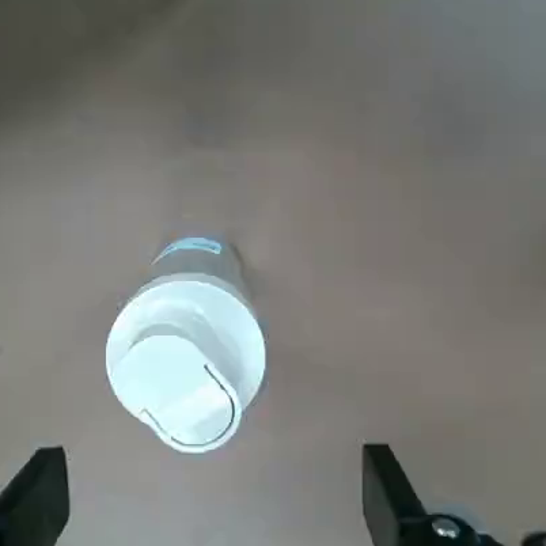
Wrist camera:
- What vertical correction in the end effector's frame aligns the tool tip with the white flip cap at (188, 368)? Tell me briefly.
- It's 2.2 cm up.
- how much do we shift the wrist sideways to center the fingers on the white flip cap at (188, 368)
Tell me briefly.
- Close to 1.1 cm to the left.
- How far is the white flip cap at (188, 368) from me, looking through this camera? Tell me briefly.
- 16.5 cm, roughly.
